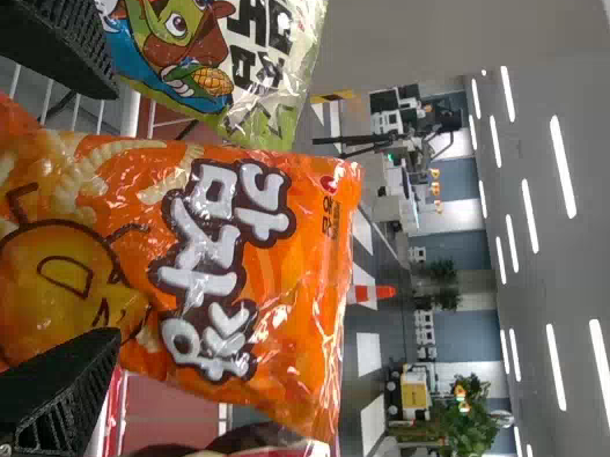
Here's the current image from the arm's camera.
Input: Estimate how far from the lens point (173, 81) is. Reply in plain English.
Output: It's 11 inches away.
Input: Find the real distance, not the image one, between point (138, 308) and point (156, 216). Reply in plain English.
Output: approx 2 inches
Input: Could you estimate how far point (117, 284) is from the camera? Reply in plain English.
Output: Maybe 8 inches.
Input: Point (88, 236) is less than 4 inches from camera, true? Answer yes or no.
Output: no
